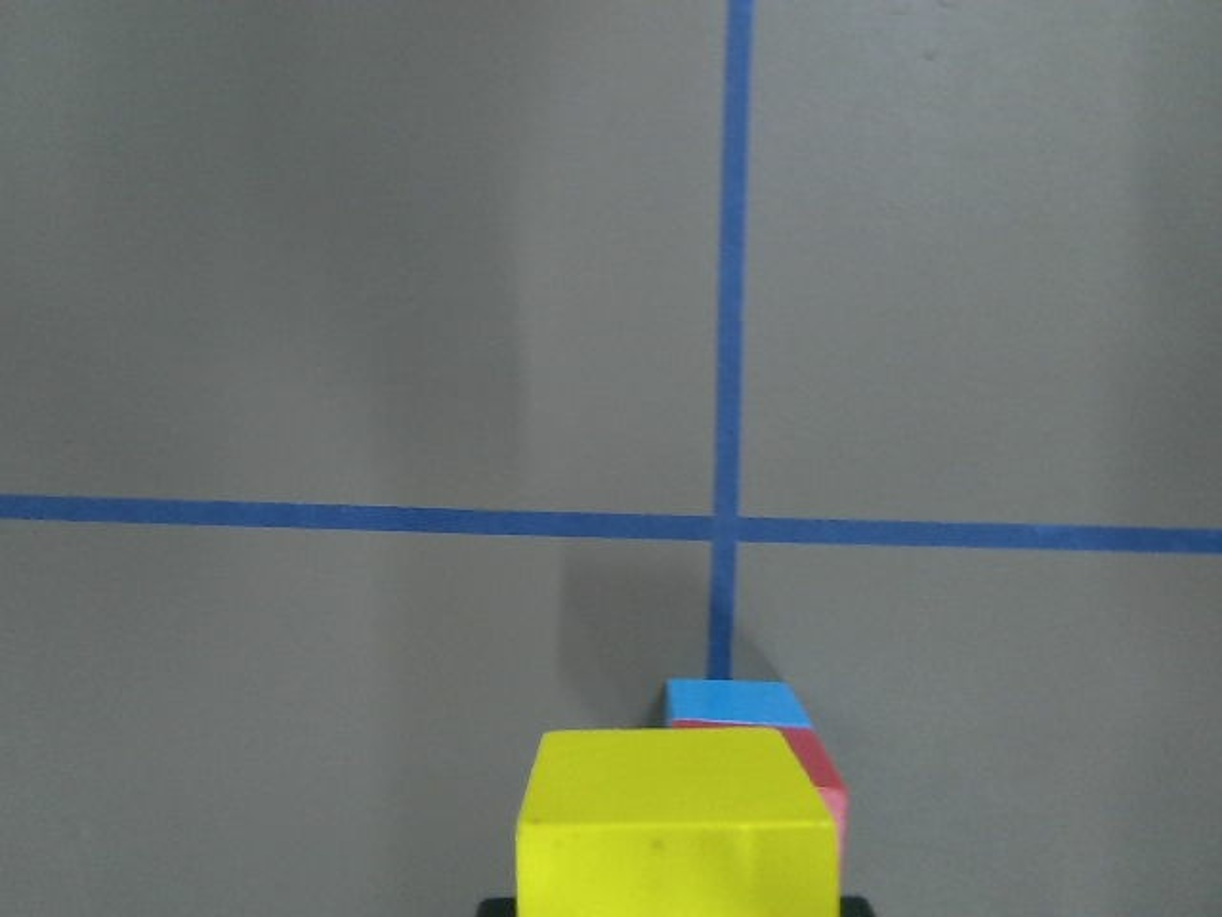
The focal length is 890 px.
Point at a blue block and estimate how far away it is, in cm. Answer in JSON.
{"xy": [697, 702], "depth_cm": 32.9}
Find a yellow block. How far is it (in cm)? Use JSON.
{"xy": [642, 822], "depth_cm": 14.0}
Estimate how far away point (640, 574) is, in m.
0.36
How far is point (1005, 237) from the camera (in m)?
0.35
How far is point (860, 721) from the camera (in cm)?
35.8
